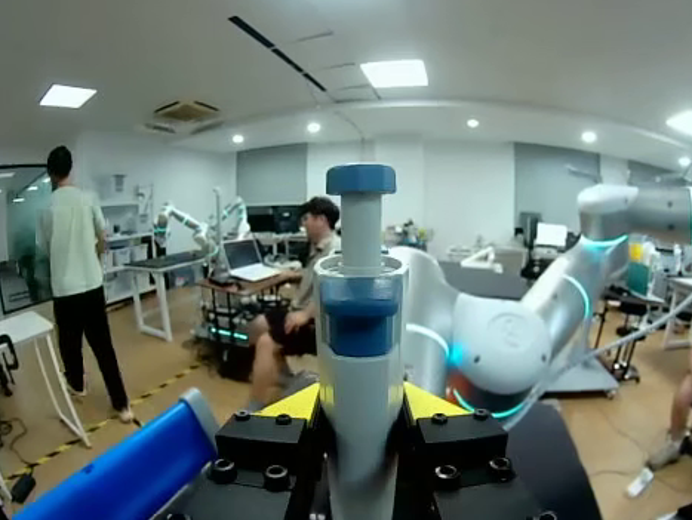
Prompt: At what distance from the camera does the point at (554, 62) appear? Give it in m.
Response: 1.888 meters

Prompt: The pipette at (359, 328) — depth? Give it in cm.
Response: 9.5 centimeters

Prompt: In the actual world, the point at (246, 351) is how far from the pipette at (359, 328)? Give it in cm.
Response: 252.3 centimeters

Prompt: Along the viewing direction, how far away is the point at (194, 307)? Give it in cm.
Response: 375.9 centimeters

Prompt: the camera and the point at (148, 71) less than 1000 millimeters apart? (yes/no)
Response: No

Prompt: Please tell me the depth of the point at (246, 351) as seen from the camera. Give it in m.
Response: 2.376 meters

